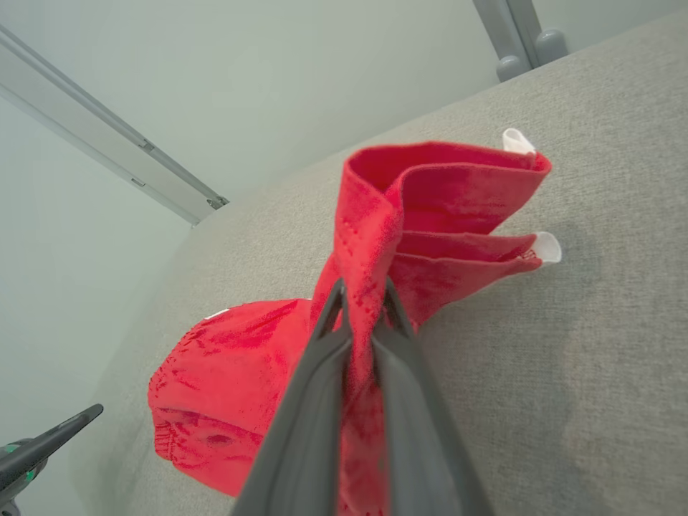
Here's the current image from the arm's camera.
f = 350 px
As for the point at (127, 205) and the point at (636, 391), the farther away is the point at (127, 205).
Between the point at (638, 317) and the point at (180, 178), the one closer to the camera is the point at (638, 317).
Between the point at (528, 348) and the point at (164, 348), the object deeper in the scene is the point at (164, 348).
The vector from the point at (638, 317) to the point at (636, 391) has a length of 30 mm.
